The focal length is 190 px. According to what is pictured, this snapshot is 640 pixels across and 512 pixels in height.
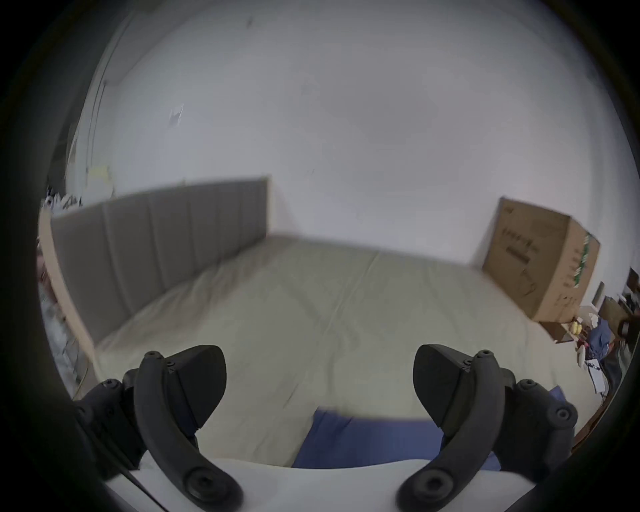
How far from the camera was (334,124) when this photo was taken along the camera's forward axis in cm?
91.6

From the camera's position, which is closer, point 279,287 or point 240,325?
point 240,325

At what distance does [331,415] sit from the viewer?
0.26 metres

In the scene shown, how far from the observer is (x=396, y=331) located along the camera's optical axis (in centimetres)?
47.2

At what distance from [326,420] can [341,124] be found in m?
1.24

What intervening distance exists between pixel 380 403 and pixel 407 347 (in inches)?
7.01

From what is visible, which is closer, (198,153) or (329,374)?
(329,374)

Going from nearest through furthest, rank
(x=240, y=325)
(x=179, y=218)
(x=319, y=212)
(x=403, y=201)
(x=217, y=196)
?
(x=240, y=325) → (x=179, y=218) → (x=217, y=196) → (x=403, y=201) → (x=319, y=212)

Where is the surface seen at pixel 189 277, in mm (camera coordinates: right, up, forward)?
(-507, -82, 619)

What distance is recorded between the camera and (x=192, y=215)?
1.937ft

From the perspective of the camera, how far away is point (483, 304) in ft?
1.91

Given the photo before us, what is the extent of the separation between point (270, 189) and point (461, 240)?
4.131 feet

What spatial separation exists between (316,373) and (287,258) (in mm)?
590

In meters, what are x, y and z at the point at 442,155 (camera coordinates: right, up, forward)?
(0.691, 0.577, 0.830)

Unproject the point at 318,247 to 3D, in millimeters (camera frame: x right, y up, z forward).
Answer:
(-11, 49, 1037)

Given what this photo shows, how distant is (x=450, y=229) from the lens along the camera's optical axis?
38.19 inches

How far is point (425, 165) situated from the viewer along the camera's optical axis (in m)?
0.88

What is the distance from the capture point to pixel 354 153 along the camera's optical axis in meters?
0.96

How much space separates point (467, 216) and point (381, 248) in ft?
1.95

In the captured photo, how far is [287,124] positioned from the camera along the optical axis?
969 millimetres

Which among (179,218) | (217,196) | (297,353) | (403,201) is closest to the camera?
(297,353)

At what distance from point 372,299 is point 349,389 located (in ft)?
1.13
